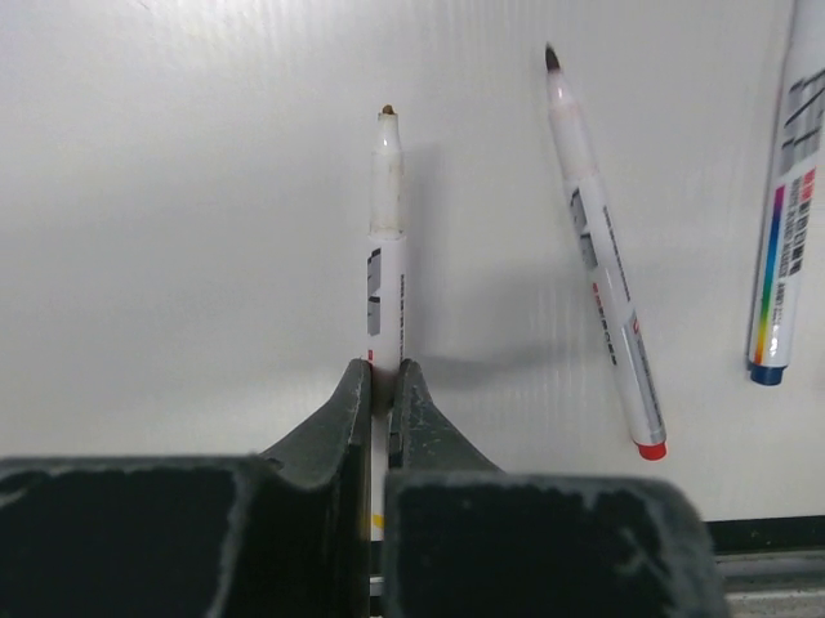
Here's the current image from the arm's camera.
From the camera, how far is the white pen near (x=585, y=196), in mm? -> 143 millimeters from the camera.
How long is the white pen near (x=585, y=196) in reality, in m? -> Looks like 0.134 meters.
